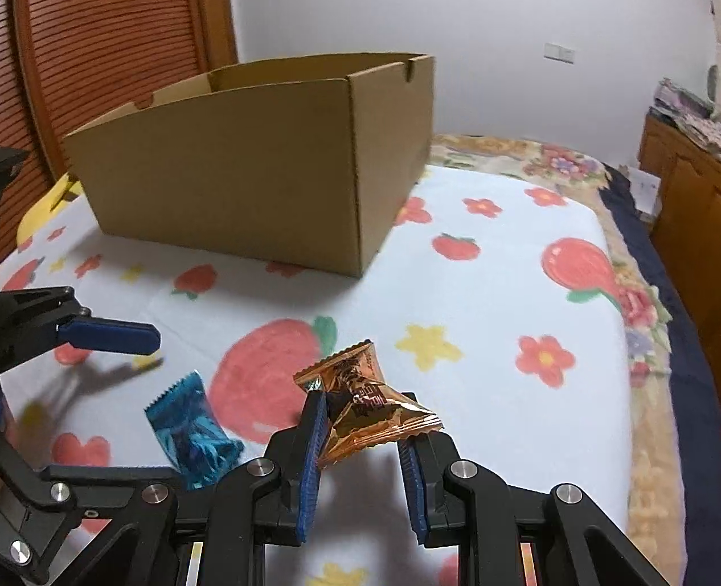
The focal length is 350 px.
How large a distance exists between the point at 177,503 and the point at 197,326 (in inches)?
5.86

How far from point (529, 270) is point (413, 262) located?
81 mm

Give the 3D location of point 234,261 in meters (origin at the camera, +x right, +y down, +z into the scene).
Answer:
(-0.091, -0.024, 0.241)

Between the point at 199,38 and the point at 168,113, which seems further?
the point at 199,38

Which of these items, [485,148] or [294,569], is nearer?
[294,569]

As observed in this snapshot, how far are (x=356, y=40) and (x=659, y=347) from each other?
2021mm

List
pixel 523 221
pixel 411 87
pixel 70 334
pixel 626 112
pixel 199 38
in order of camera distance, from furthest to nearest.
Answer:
pixel 626 112, pixel 199 38, pixel 523 221, pixel 411 87, pixel 70 334

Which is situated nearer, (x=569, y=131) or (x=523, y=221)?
(x=523, y=221)

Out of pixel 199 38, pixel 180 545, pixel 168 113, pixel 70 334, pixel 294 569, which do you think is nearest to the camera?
pixel 180 545

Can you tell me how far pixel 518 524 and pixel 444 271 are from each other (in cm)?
17.4

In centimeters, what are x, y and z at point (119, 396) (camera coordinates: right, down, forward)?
(-13.5, 5.6, 15.6)

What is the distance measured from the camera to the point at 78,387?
15.9cm

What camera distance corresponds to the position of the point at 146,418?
0.480 ft

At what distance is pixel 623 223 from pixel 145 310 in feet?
3.477

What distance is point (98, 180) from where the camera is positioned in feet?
0.793

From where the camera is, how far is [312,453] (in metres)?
0.081

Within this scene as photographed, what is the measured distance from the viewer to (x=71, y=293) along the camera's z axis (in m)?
0.147

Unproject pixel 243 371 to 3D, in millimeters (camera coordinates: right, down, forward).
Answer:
(-60, 39, 169)

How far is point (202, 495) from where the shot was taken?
0.064m

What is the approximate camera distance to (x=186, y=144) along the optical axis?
185 mm

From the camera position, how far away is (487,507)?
0.059 meters

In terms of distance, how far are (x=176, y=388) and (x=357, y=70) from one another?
0.349 m

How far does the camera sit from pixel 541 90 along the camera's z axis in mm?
1514
